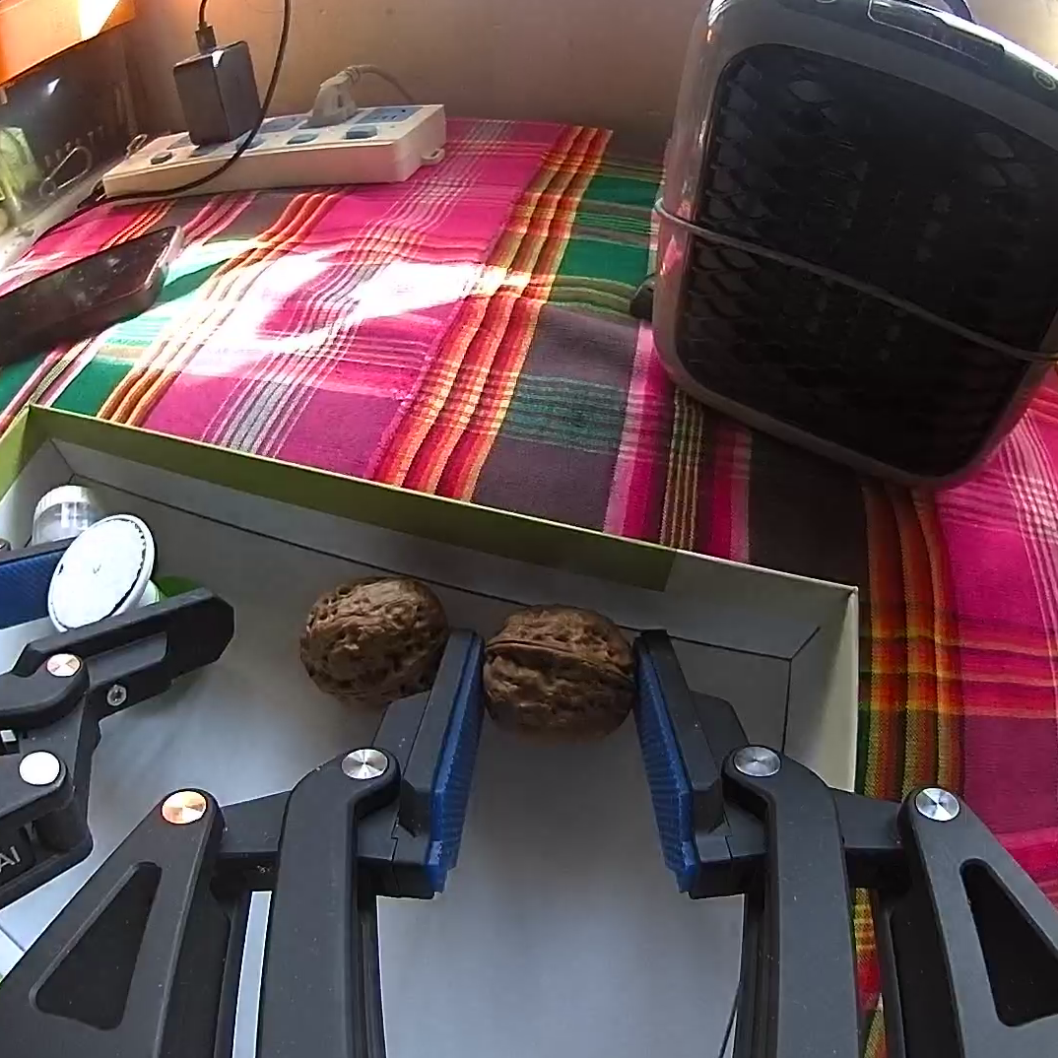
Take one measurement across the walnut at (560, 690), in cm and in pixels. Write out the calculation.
Physical size ≈ 2.5 cm
Edges: (560, 607), (560, 736)
Size in the image = 736 - 607 = 129 px
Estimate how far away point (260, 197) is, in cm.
29.2
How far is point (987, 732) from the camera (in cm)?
12.1
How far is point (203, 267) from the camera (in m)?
0.24
